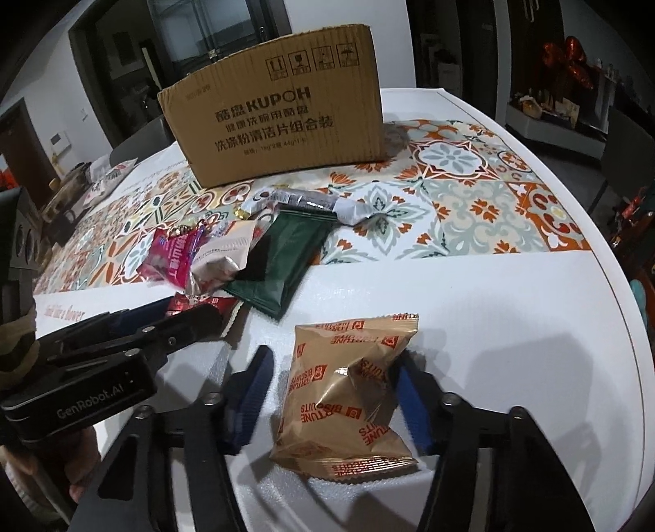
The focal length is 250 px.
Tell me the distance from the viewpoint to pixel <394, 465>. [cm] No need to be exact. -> Pixel <394, 465> sits about 7 centimeters away.
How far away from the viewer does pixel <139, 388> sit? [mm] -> Looks like 66 millimeters.
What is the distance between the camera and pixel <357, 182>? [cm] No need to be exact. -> The depth is 23 centimeters.
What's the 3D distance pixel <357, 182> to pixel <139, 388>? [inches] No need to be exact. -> Just about 9 inches.
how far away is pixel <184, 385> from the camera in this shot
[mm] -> Its depth is about 137 millimeters.
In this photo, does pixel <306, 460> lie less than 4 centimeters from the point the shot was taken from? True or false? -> False
